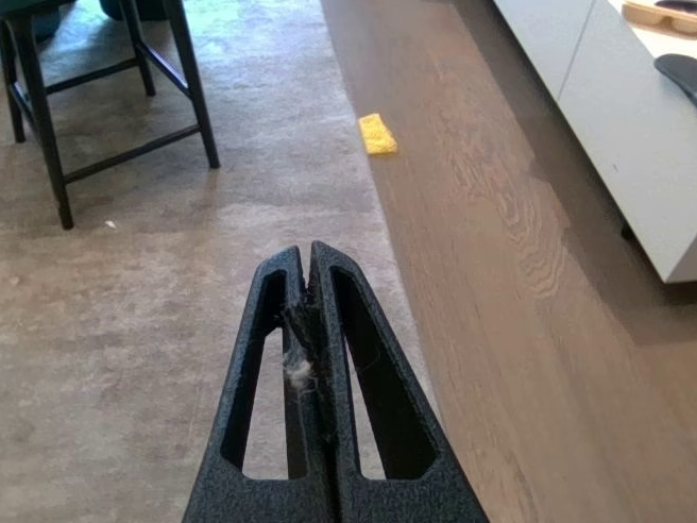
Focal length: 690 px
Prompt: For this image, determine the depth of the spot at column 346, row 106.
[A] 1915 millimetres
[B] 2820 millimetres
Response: [A]

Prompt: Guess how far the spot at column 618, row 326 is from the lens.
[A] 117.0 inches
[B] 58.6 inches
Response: [B]

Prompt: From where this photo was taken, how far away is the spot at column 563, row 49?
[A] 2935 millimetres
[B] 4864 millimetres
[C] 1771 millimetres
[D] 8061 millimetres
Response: [C]

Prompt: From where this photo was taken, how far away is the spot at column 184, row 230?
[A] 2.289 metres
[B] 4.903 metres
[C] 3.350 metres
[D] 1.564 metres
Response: [D]

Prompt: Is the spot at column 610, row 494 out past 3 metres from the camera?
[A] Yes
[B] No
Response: [B]

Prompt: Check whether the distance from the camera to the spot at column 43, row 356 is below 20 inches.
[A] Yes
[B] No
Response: [B]

